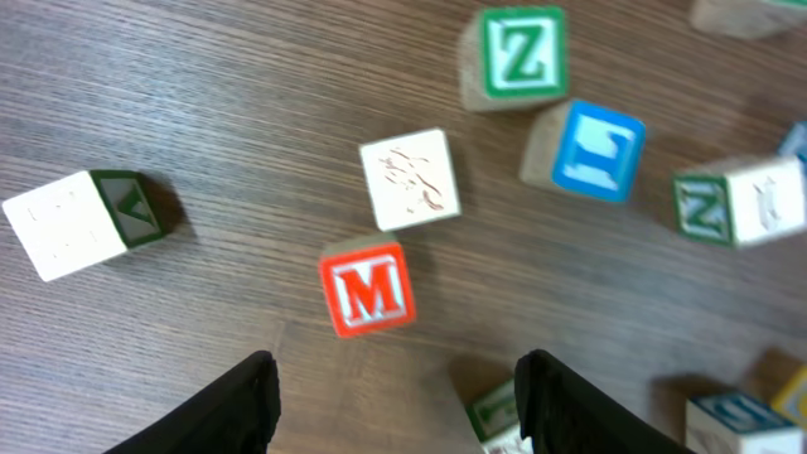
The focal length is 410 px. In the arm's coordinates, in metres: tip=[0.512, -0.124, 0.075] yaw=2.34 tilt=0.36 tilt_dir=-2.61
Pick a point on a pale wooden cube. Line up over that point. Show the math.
Pale wooden cube: at (80, 220)
Where the gripper would land: (388, 305)
Offset right in the image ~ -0.105 m
Offset up in the image ~ 0.029 m
Image right, in the arm's axes = (cos(yaw), sin(yaw)) = (cos(2.34), sin(2.34)) = (-0.696, 0.718)
Image up, in the arm's axes = (-sin(yaw), cos(yaw)) = (-0.718, -0.696)
Move = offset right * image right + offset up * image up = -0.105 * (-0.696, 0.718) + 0.029 * (-0.718, -0.696) = (0.052, -0.096) m
New position = tip + move = (0.512, -0.124) + (0.052, -0.096) = (0.564, -0.220) m
Distance to move = sqrt(0.052**2 + (-0.096)**2) = 0.109 m
Lined up already (within 0.02 m)? 0.109 >= 0.02, so no
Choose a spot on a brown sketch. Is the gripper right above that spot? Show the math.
Brown sketch: at (401, 165)
Where the gripper would land: (388, 305)
Offset right in the image ~ 0.004 m
Offset up in the image ~ 0.050 m
Image right, in the arm's axes = (cos(yaw), sin(yaw)) = (cos(2.34), sin(2.34)) = (-0.696, 0.718)
Image up, in the arm's axes = (-sin(yaw), cos(yaw)) = (-0.718, -0.696)
Move = offset right * image right + offset up * image up = 0.004 * (-0.696, 0.718) + 0.050 * (-0.718, -0.696) = (-0.039, -0.032) m
New position = tip + move = (0.512, -0.124) + (-0.039, -0.032) = (0.473, -0.156) m
Distance to move = sqrt((-0.039)**2 + (-0.032)**2) = 0.050 m
Lined up (within 0.02 m)? 0.050 >= 0.02, so no
